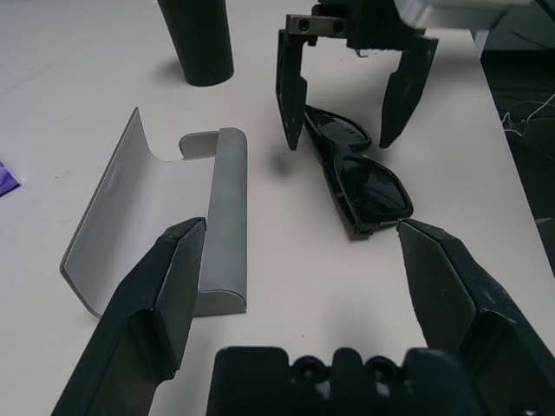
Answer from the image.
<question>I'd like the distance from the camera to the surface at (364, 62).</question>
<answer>396 mm</answer>
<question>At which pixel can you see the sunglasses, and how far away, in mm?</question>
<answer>(359, 173), 239 mm</answer>
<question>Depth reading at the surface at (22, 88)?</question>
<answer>452 mm</answer>
